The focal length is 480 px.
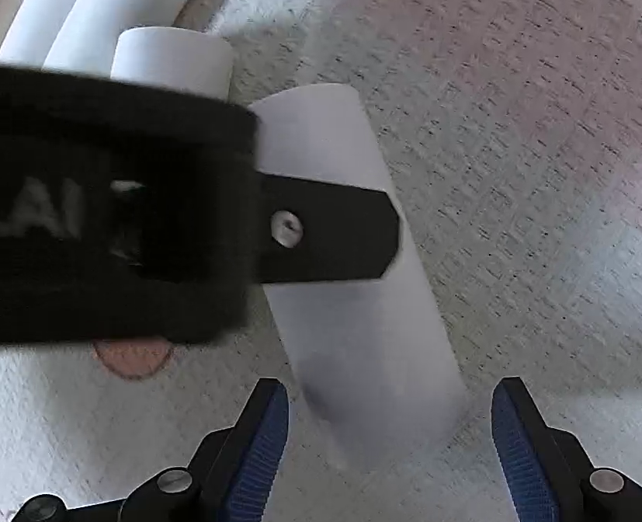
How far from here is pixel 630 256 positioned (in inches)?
4.32

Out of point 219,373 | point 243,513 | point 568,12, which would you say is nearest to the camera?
point 243,513

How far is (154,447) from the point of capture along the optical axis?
6.70 inches

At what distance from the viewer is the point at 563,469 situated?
80 mm

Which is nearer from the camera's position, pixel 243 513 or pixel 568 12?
pixel 243 513

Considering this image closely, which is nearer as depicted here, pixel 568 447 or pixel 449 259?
pixel 568 447

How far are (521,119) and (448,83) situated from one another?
0.022m

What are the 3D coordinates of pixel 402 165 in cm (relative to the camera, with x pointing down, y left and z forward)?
(-2.6, -2.2, 12.9)

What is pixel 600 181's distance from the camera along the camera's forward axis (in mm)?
111

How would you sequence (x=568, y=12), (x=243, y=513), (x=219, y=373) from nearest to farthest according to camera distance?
(x=243, y=513) < (x=568, y=12) < (x=219, y=373)

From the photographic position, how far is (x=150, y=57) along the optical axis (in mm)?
118

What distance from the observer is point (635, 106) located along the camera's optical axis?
104mm

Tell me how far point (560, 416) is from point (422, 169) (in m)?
0.082

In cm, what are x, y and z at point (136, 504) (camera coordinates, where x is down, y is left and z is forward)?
(4.1, 3.3, 7.0)

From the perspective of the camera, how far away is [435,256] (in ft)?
0.428

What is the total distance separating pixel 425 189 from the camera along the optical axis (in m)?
0.128

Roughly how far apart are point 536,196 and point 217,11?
11.7cm

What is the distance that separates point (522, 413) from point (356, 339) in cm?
4.2

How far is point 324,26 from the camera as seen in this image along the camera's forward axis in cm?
13.0

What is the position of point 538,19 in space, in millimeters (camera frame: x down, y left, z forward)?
(-67, -58, 109)

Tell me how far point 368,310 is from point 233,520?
2.18 inches

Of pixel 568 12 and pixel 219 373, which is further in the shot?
pixel 219 373

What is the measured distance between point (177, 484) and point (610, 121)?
13.3 centimetres
